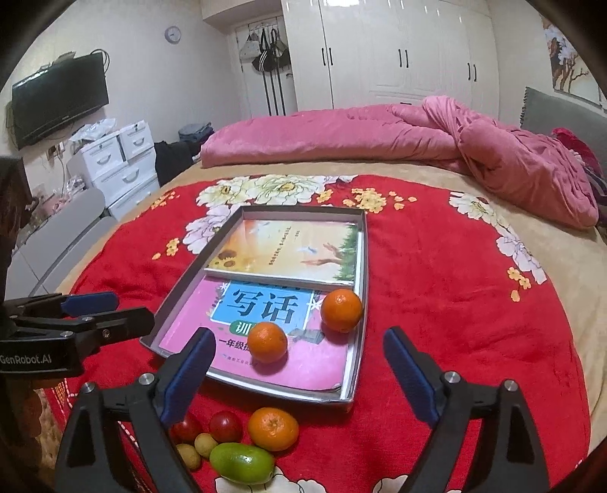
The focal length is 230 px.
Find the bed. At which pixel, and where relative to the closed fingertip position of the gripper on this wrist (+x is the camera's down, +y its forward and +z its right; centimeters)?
(436, 167), offset (-35.0, 47.4, 42.9)

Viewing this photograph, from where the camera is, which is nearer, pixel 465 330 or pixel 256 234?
pixel 465 330

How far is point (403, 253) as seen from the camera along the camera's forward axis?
306 millimetres

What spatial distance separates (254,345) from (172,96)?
2.57 meters

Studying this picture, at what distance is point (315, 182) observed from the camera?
0.51 meters

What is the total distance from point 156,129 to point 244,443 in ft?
7.80

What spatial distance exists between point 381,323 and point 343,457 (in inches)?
5.62

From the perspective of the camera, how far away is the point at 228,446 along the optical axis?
137 mm

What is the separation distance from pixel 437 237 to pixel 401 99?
2.47 metres

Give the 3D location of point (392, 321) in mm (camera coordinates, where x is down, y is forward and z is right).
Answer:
(60, 231, 98)

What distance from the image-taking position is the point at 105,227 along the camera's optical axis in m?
0.94

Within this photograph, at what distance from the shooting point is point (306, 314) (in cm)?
25.7

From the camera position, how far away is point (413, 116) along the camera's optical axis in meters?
0.81

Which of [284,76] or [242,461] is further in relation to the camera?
[284,76]

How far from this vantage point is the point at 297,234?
36.4 cm

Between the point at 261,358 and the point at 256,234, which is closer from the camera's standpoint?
the point at 261,358

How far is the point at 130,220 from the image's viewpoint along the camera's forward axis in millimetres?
498

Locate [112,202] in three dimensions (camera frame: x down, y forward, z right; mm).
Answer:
(-376, 1020, -1129)
